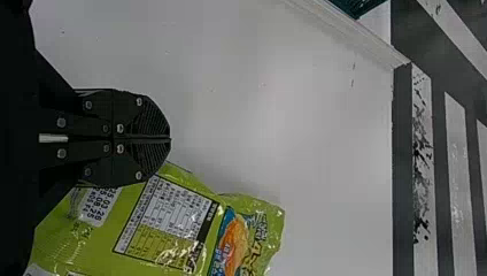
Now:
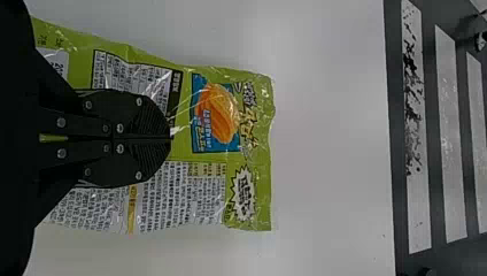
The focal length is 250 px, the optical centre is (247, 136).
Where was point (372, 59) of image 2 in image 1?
[379, 156]
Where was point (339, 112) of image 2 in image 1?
[343, 212]
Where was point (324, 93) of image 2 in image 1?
[330, 195]
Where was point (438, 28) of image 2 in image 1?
[448, 95]
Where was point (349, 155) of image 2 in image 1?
[351, 257]
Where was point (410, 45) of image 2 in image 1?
[420, 110]
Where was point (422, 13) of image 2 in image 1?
[431, 81]
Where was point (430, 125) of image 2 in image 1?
[439, 191]
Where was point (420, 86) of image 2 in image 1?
[430, 151]
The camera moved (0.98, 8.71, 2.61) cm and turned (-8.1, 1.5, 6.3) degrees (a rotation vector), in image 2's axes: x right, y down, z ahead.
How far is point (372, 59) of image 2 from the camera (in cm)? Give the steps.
In image 1: (379, 156)
Lens distortion: small
Without the rotation = (379, 156) rotated by (8.1, -1.5, -6.3) degrees = (371, 107)
Disparity in y = 107 - 59 = 48 px
Pixels from centre = 107 - 136 = -29 px
Depth = (focal length * move down - pixels from centre * move ahead) / disparity = (250 * 8.71 - (-29) * 2.61) / 48 = (2177.5 - (-75.69)) / 48 = 2253.19 / 48 = 46.9 cm
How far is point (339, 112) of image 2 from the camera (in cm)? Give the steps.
In image 1: (343, 212)
Lens distortion: small
Without the rotation = (343, 212) rotated by (8.1, -1.5, -6.3) degrees = (338, 164)
Disparity in y = 164 - 112 = 52 px
Pixels from centre = 164 - 136 = 28 px
Depth = (focal length * move down - pixels from centre * move ahead) / disparity = (250 * 8.71 - 28 * 2.61) / 52 = (2177.5 - 73.08) / 52 = 2104.42 / 52 = 40.5 cm
